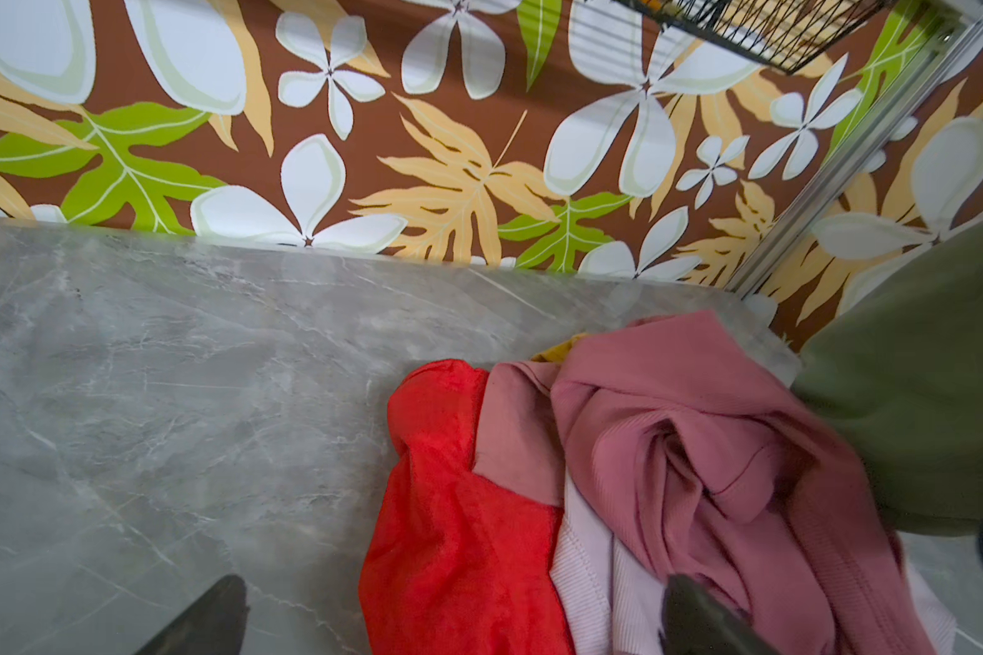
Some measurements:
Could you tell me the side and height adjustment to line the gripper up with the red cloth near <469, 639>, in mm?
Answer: right 9 / down 106
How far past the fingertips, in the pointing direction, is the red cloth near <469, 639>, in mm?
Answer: 59
